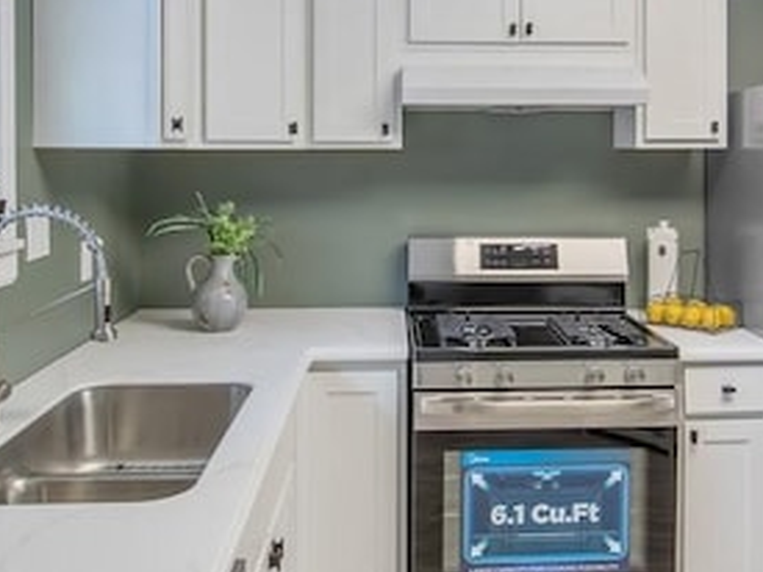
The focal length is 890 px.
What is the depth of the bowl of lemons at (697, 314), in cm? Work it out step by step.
Endpoints: (645, 307), (738, 320)
True size ≈ 30.3 cm
Size in the image = sqrt((738 - 645)^2 + (320 - 307)^2) = 94 px
Depth = focal length * true size / size in the image = 890 * 30.3 / 94 = 286.9 cm
